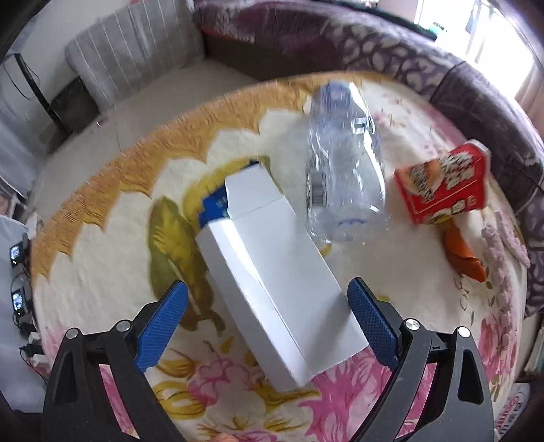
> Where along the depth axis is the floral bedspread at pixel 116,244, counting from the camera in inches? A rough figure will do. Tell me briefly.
About 6 inches.
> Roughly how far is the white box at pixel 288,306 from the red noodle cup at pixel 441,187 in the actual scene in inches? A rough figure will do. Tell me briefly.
About 6 inches apart.
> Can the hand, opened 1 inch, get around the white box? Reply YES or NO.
NO
